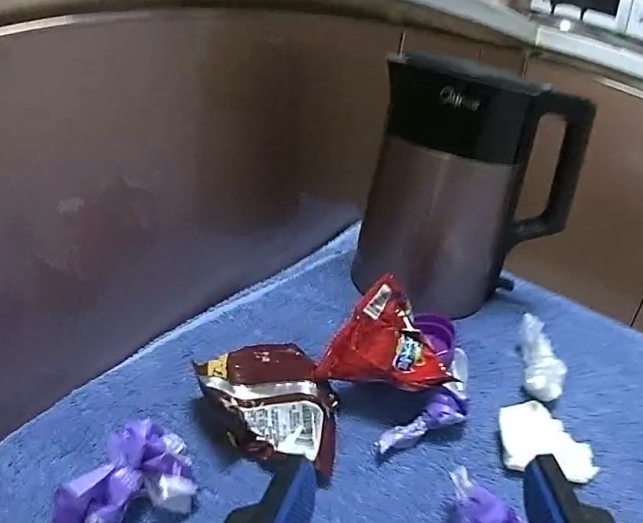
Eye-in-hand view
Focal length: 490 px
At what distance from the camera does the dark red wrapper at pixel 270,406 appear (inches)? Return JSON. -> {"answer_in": 12.3}
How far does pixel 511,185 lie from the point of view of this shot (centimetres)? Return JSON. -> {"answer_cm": 42.7}
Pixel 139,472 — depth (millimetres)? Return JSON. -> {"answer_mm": 243}
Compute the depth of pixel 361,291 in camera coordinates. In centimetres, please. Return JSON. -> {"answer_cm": 49.7}
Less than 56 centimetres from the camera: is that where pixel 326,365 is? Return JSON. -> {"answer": true}
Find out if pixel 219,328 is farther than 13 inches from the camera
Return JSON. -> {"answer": true}
